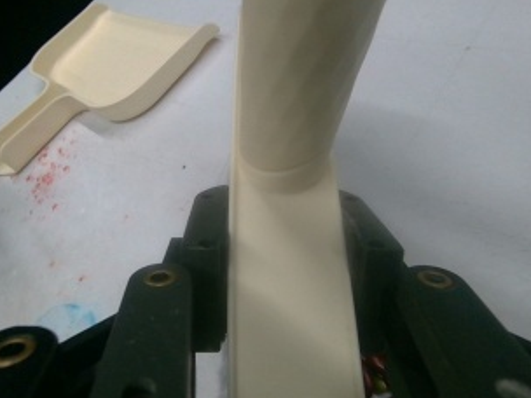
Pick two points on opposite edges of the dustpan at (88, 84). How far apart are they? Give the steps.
Physical span ≈ 17.9 cm
Endpoints: (0, 173), (152, 21)
Span in pixels = √((152 - 0)² + (173 - 21)²) = 215 px
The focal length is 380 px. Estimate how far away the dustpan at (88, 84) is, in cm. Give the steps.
Depth = focal length · physical span / span in pixels = 380 · 17.9 / 215 = 31.6 cm
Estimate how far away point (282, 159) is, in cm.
9.2
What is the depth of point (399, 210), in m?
0.159
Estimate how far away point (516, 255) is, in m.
0.134
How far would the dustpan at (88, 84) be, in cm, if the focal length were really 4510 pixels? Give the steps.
Depth = focal length · physical span / span in pixels = 4510 · 17.9 / 215 = 375.5 cm
